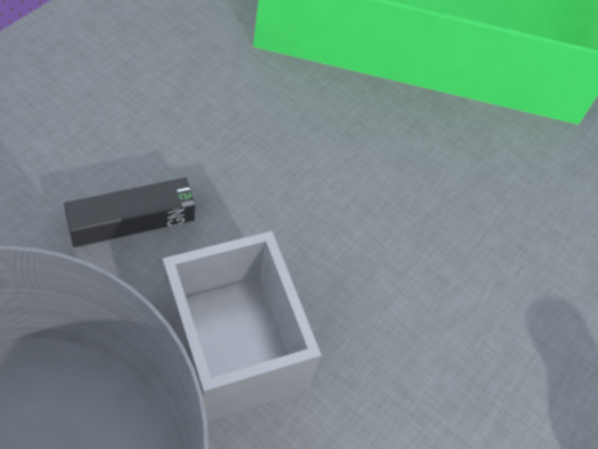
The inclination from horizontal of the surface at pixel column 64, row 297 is 87°.
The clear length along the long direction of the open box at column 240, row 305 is 7 cm.
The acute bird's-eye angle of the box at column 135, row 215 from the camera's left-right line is 19°.
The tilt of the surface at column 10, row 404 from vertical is 90°.
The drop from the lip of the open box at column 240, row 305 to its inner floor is 4 cm.
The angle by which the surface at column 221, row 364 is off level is 0°.
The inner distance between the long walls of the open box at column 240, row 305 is 5 cm.
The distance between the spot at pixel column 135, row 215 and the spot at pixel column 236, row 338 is 10 cm.
